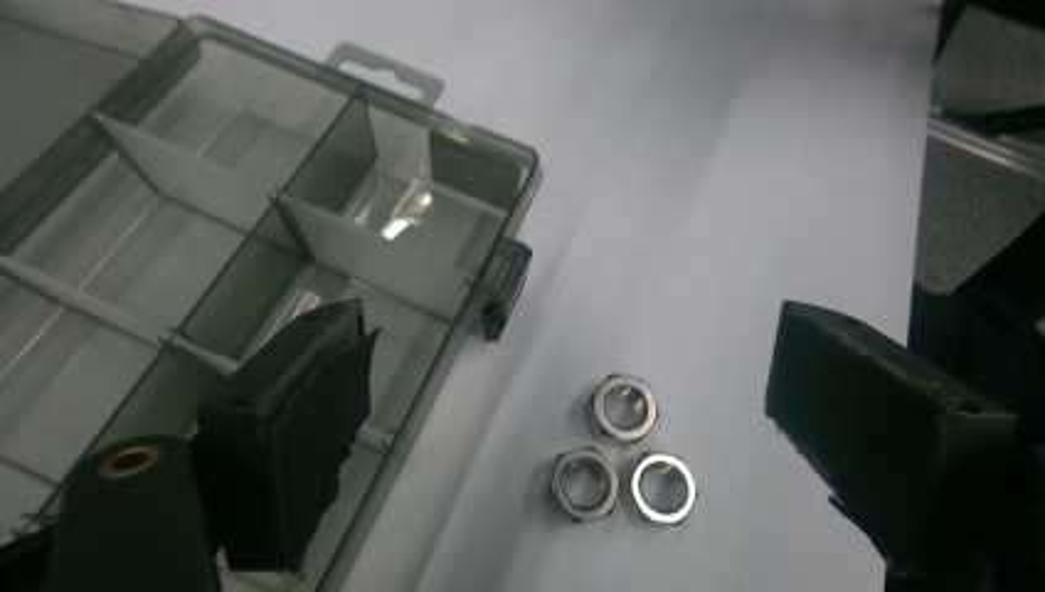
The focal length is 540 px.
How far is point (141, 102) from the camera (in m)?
0.170
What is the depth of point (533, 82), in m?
0.234
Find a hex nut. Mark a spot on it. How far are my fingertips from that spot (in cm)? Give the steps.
Where the fingertips would meet: at (571, 326), depth ≈ 11.2 cm
Hex nut: at (585, 460), depth ≈ 16.3 cm
Ahead = object depth - fingertip depth = 16.3 - 11.2 = 5.1 cm
Right of the fingertips ≈ 0.9 cm
Down from the fingertips ≈ 4.4 cm
Total distance = sqrt(ahead^2 + right^2 + down^2) = sqrt(5.1^2 + 0.9^2 + 4.4^2) = 6.8 cm
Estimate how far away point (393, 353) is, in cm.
17.7
